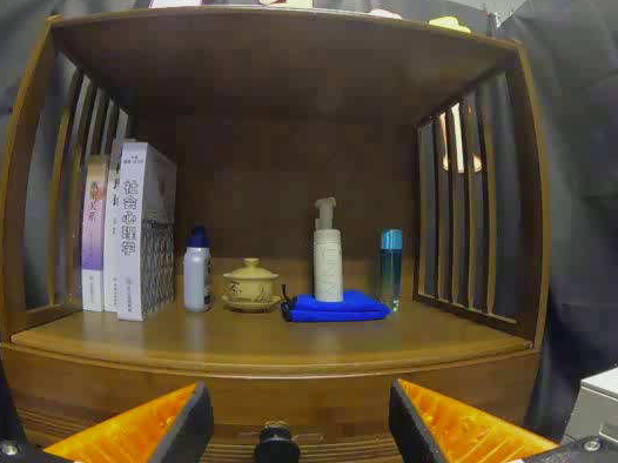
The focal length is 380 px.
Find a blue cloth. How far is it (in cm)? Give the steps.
Pixel: (360, 307)
Edge pixels: (291, 306), (384, 306)
Size in pixels = 384 - 291 = 93 px
True size ≈ 12.4 cm
Depth = focal length × true size / size in pixels = 380 × 12.4 / 93 = 50.7 cm
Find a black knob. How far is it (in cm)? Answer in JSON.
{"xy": [275, 454], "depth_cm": 24.9}
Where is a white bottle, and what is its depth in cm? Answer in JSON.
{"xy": [328, 236], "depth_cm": 58.5}
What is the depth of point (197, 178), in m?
0.656
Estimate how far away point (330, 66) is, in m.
0.453
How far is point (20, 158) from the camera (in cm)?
30.5
